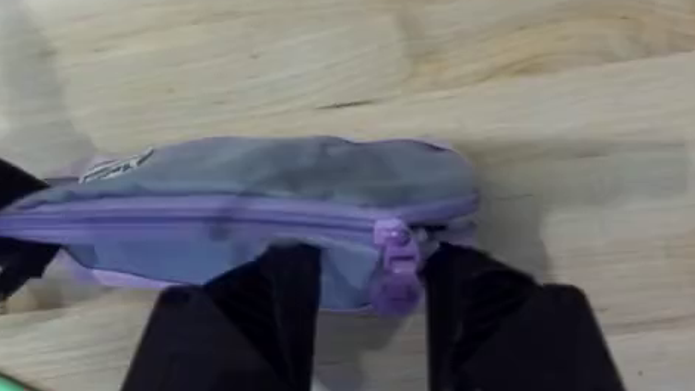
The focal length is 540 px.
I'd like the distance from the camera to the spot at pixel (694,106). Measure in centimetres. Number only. 26.7
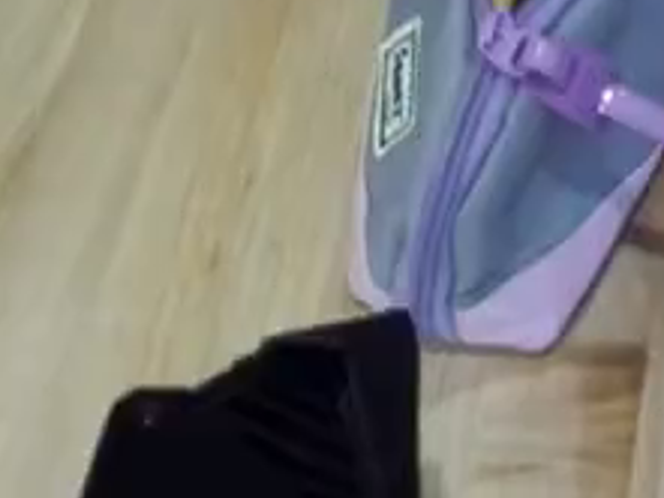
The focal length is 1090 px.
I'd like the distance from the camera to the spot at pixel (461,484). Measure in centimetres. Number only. 32.3
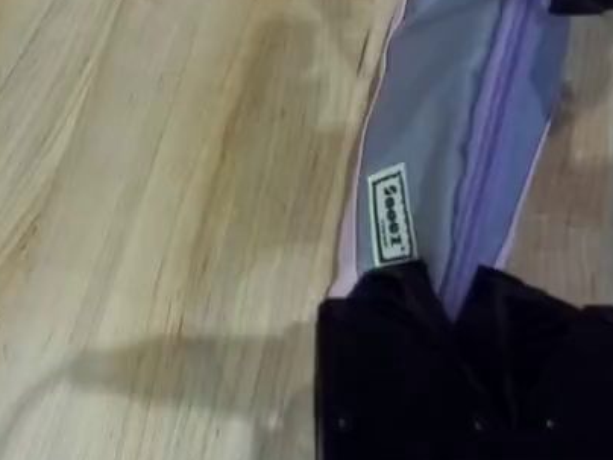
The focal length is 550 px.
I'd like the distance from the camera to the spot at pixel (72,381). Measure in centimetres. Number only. 24.9
